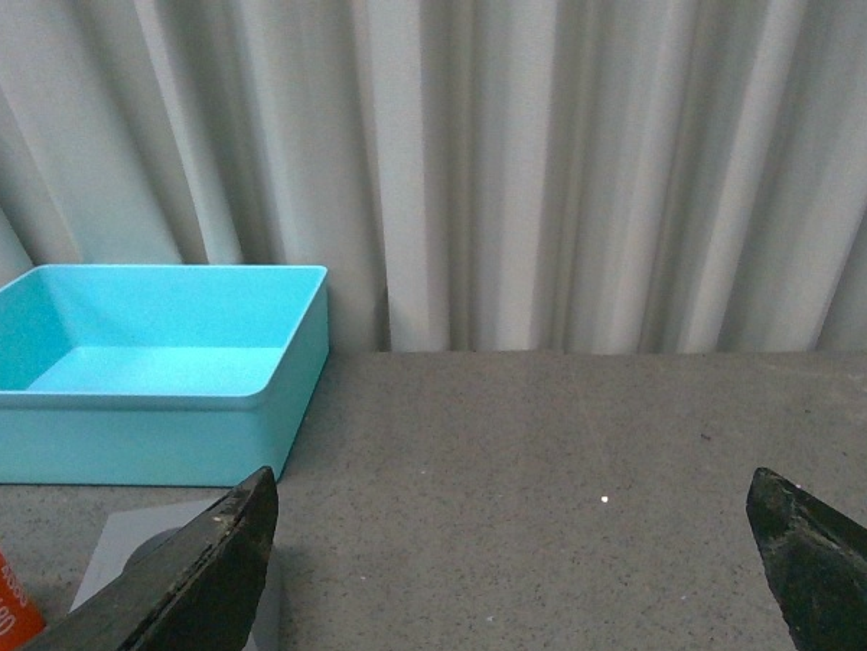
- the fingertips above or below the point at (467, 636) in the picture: Above.
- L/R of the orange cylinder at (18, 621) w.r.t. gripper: Left.
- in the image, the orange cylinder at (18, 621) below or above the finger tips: Below.
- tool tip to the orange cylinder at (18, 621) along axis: 13.3 centimeters.
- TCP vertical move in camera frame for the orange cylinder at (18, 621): Down.
